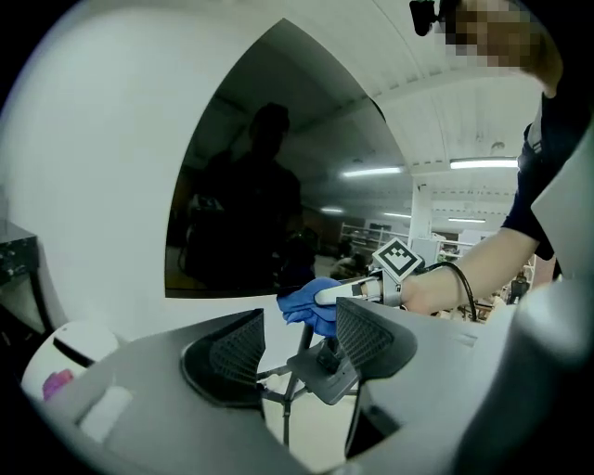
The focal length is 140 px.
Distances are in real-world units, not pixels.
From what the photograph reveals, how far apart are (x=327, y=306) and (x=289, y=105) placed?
376 mm

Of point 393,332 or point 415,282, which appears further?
point 415,282

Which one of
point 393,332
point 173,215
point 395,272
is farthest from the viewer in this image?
point 395,272

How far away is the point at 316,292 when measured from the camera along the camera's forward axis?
0.738ft

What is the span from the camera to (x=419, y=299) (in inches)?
6.54

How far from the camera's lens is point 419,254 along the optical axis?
218.9 centimetres

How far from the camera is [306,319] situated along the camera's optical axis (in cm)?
23.1

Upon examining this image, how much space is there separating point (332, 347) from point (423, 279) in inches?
18.83

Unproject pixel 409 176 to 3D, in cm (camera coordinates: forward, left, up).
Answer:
(80.1, -78.9, 41.5)

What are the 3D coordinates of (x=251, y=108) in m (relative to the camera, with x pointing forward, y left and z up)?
(0.176, 0.078, 0.208)

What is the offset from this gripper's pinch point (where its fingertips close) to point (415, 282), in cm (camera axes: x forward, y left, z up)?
(6.6, -17.4, -2.2)

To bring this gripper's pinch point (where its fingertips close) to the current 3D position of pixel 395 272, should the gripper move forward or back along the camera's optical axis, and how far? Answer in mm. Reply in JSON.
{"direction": "forward", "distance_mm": 80}

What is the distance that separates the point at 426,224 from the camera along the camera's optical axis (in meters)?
2.595

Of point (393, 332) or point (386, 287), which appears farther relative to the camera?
point (386, 287)

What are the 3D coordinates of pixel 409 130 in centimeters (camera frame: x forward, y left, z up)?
(142.1, -160.7, 152.0)

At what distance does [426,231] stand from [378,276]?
367.3 cm

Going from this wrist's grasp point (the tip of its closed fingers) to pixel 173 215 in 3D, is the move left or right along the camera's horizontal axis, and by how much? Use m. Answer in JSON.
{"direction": "left", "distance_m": 0.169}

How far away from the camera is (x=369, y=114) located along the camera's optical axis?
0.390m

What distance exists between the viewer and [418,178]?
8.045 ft

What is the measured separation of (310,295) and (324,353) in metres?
0.428

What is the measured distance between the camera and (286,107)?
21.2 cm

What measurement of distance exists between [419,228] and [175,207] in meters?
3.760

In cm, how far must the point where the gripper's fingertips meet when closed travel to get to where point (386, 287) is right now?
14.8

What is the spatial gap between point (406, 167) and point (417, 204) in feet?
8.695

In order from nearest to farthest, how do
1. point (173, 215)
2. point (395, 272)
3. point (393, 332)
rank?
point (393, 332), point (173, 215), point (395, 272)

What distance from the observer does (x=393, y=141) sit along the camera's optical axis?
0.558 metres

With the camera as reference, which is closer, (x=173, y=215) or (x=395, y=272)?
(x=173, y=215)
